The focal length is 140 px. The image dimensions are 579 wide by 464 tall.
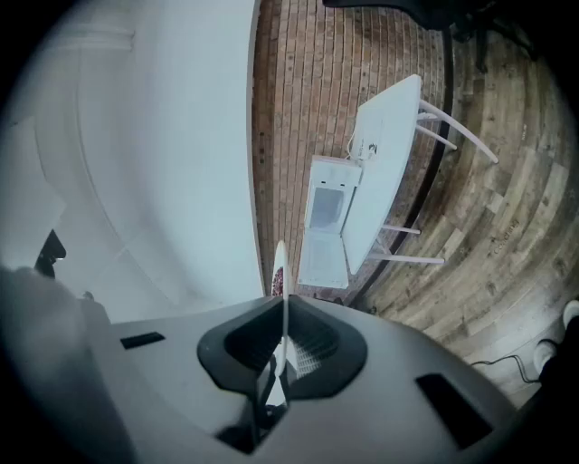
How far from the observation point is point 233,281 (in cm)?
179.9

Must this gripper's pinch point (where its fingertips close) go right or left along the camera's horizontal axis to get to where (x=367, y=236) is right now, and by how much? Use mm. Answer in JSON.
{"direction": "right", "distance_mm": 326}

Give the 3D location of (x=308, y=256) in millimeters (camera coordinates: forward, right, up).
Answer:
(710, 106, -134)

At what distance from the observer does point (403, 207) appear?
2.971 feet

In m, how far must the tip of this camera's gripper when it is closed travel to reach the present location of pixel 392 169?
0.479

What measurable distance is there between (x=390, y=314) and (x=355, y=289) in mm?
639

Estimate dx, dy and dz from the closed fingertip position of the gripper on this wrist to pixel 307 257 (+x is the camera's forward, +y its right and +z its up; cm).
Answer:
(59.5, 10.2, -8.9)

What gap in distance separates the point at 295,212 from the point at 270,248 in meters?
0.545

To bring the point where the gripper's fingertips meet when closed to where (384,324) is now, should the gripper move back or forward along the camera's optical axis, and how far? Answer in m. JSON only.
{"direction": "back", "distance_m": 0.051}

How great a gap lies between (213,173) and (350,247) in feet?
3.401

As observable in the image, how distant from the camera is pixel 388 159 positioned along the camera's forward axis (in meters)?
0.364

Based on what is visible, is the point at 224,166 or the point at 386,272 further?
the point at 386,272

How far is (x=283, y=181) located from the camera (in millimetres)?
1005

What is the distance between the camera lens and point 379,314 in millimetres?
1287

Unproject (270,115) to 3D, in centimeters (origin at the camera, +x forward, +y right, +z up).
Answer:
(73.5, -11.7, 75.4)

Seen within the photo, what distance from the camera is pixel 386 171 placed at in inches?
14.96

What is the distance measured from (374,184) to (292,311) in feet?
1.845

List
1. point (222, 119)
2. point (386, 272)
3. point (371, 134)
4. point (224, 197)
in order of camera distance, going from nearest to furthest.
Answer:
point (371, 134), point (222, 119), point (224, 197), point (386, 272)

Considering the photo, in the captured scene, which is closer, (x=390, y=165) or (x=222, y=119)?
(x=390, y=165)

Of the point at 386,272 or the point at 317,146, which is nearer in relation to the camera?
the point at 317,146

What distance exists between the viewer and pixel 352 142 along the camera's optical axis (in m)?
0.731

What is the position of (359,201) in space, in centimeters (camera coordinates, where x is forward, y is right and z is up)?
(62.2, 34.9, 14.3)

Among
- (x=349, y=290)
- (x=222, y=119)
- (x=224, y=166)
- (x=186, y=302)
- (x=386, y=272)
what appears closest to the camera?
(x=222, y=119)

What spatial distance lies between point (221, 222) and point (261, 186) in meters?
0.497

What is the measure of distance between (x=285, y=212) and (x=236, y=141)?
0.659m

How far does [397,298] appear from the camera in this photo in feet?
3.475

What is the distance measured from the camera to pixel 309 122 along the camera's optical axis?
733mm
